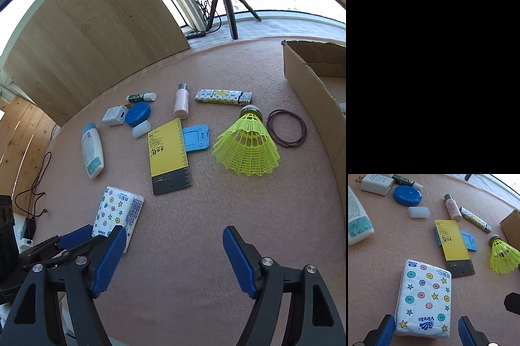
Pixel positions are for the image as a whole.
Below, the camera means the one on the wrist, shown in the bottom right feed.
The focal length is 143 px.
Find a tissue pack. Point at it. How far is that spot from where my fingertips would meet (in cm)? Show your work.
Where the fingertips would meet: at (426, 317), depth ~ 13.1 cm
Tissue pack: at (425, 301), depth ~ 13.2 cm
Ahead = object depth - fingertip depth = 13.2 - 13.1 = 0.1 cm
Right of the fingertips ~ -0.1 cm
Down from the fingertips ~ -1.5 cm
Straight-line distance = sqrt(ahead**2 + right**2 + down**2) = sqrt(0.1**2 + (-0.1)**2 + (-1.5)**2) = 1.5 cm
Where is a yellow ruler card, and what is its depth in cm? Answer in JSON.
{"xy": [455, 247], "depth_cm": 20.8}
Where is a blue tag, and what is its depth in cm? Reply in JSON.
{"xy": [469, 240], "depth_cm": 23.3}
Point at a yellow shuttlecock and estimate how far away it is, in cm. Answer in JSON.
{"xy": [504, 255], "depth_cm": 21.4}
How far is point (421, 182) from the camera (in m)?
0.261
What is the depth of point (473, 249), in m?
0.229
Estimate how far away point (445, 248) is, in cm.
19.9
